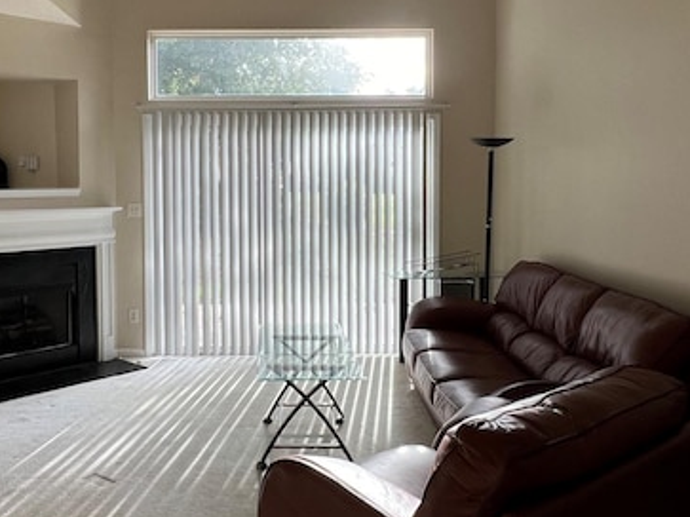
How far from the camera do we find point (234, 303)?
5.05 metres

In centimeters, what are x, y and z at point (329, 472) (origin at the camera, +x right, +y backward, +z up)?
(-5, -174, -58)

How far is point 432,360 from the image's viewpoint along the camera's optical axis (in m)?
3.49

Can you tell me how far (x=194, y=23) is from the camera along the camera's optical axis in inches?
188

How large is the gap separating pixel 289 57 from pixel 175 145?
1201 millimetres

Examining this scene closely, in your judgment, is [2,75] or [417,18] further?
[417,18]

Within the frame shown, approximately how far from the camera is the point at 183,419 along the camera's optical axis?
3747mm

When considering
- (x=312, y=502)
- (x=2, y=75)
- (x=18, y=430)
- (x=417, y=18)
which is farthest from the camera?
(x=417, y=18)

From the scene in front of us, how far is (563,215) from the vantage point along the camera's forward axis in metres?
4.12

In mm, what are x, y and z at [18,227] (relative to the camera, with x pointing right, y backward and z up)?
(-2392, -4207, 231)

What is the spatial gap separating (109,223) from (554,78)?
3.46 meters

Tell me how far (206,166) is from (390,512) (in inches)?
148

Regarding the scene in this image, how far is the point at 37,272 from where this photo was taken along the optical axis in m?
4.39

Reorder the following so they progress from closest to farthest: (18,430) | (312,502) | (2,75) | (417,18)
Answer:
(312,502) → (18,430) → (2,75) → (417,18)

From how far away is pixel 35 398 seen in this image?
4027 mm

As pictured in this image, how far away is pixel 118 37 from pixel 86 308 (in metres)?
2.25

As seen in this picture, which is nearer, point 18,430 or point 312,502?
point 312,502

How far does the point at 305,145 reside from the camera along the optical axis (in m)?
4.93

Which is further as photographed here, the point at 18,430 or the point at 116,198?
the point at 116,198

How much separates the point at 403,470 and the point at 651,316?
4.25 ft

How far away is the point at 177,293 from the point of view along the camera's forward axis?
16.5 feet

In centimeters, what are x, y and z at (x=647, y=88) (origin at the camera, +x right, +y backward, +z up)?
(147, -309, 85)

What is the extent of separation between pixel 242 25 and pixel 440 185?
83.1 inches
